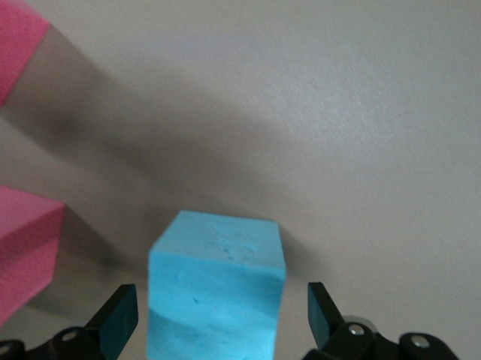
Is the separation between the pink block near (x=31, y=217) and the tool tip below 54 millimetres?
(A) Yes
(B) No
B
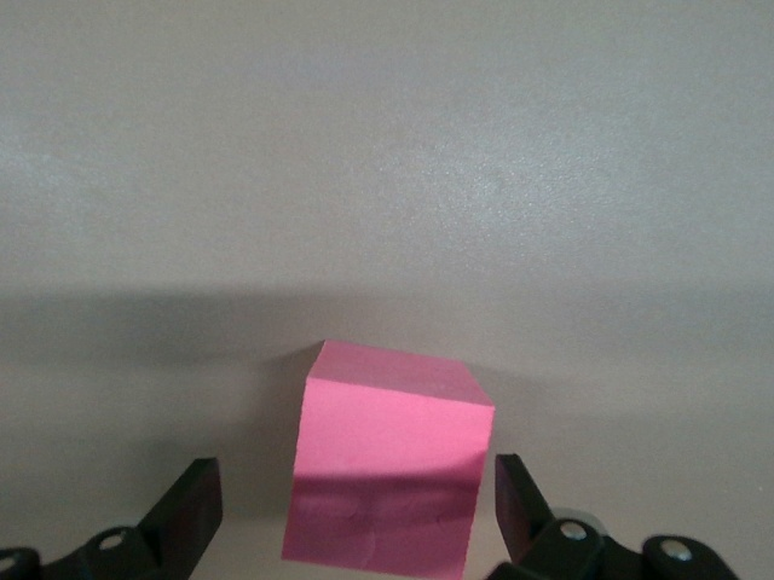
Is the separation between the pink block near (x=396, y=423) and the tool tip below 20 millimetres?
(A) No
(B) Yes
A
